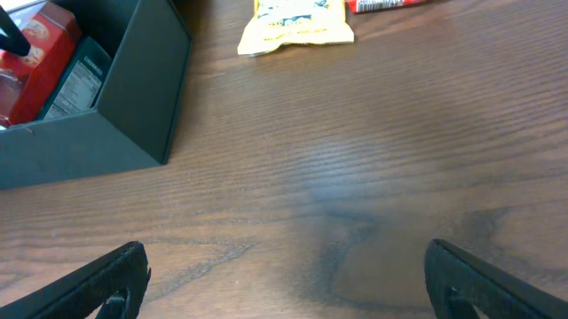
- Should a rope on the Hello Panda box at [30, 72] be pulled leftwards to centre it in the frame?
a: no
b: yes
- a: no
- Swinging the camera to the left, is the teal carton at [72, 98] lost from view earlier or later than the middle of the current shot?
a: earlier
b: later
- b: later
